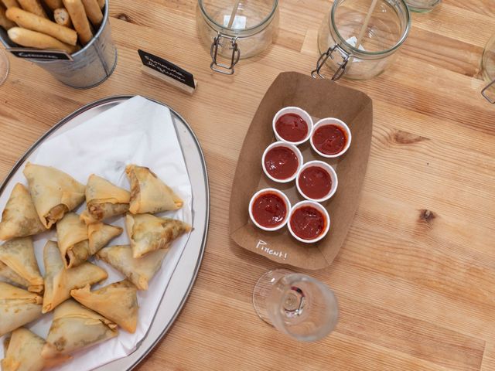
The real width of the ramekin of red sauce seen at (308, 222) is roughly 5.3 centimetres.
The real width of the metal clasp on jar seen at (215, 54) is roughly 4.1 centimetres.
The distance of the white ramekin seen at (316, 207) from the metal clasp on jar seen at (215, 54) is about 23.8 centimetres.
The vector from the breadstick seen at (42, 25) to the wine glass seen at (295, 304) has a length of 42.9 centimetres.
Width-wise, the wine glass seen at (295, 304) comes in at 7.3 centimetres.
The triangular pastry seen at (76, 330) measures 7.7 centimetres across.
